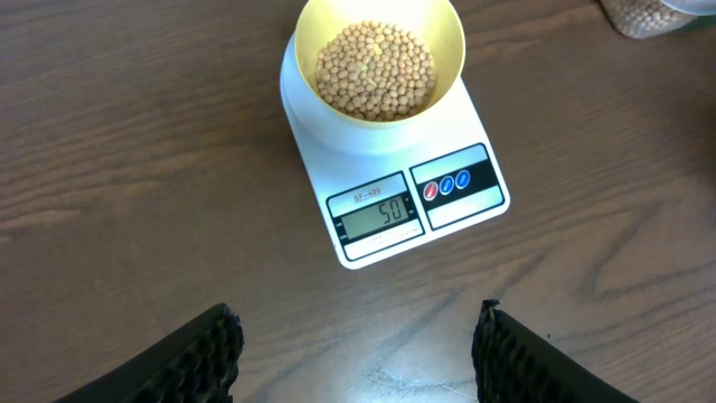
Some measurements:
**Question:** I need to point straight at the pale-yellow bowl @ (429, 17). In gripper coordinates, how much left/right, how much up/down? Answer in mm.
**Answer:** The gripper should go 52 millimeters right and 78 millimeters up.

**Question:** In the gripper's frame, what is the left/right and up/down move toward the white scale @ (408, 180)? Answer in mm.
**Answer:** The alignment correction needed for the white scale @ (408, 180) in gripper coordinates is 39 millimeters right and 43 millimeters down.

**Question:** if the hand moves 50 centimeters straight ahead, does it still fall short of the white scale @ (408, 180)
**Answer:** No

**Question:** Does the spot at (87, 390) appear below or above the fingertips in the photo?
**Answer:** The spot at (87, 390) appears below the fingertips in the photo.

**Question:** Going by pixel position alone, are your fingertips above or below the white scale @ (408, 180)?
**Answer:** The fingertips appear below the white scale @ (408, 180) in the picture.

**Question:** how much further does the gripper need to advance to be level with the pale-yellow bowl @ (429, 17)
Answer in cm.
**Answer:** 23.9 centimeters along the approach axis.

